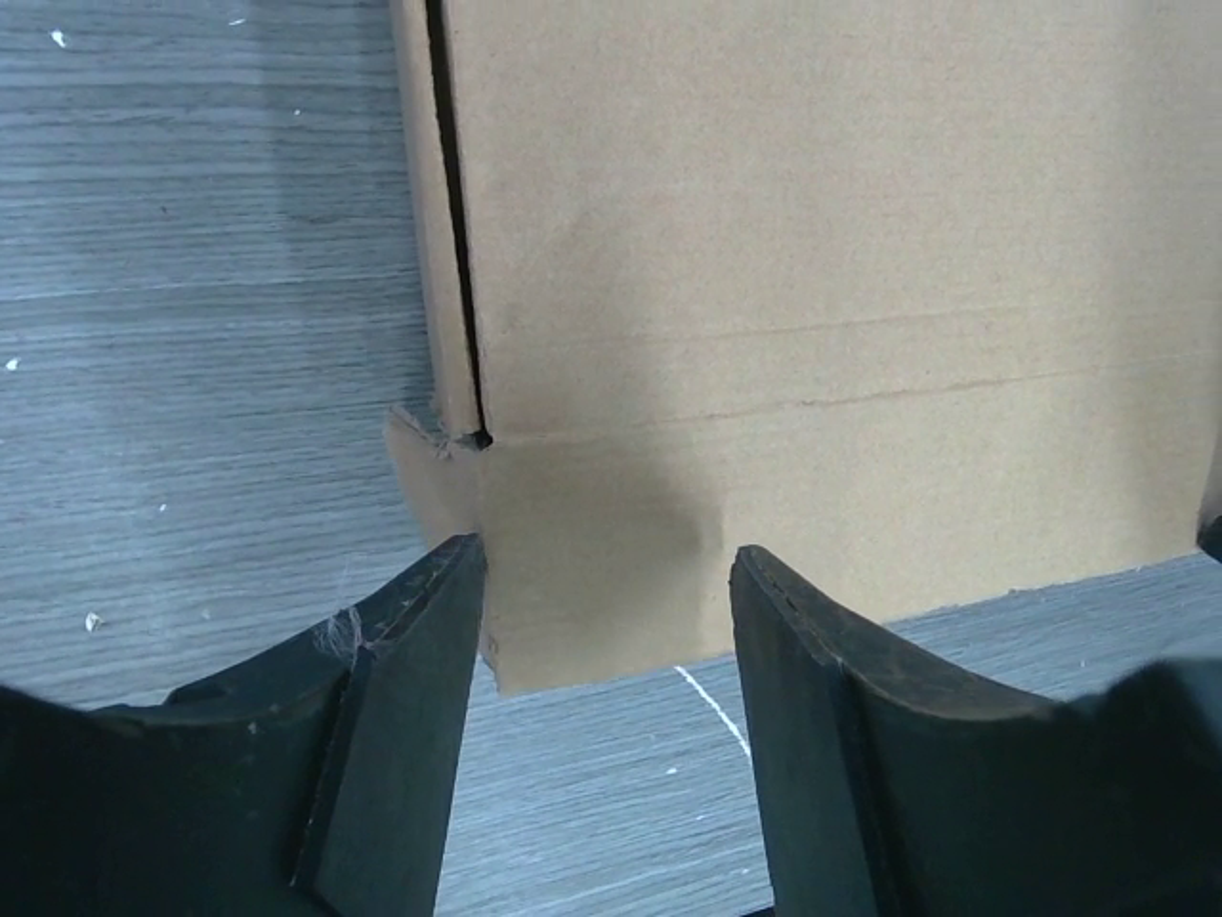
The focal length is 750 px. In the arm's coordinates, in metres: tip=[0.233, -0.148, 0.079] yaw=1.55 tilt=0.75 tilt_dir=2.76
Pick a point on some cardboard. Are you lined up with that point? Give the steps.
Cardboard: pixel (846, 285)
Where the gripper would land if lowered vertically: (588, 536)
Gap right in the picture ≈ 0.059 m
Gap up in the picture ≈ 0.052 m
Picture right, in the arm's axes = (cos(yaw), sin(yaw)) = (cos(1.55), sin(1.55)) = (0.021, 1.000)
Picture up, in the arm's axes = (-sin(yaw), cos(yaw)) = (-1.000, 0.021)
Move = gap right × picture right + gap up × picture up = 0.059 × (0.021, 1.000) + 0.052 × (-1.000, 0.021) = (-0.051, 0.060) m
Target = tip + move = (0.233, -0.148) + (-0.051, 0.060) = (0.182, -0.088) m
Distance to move = √((-0.051)² + 0.060²) = 0.079 m
Lined up (within 0.02 m)? 0.079 ≥ 0.02, so no
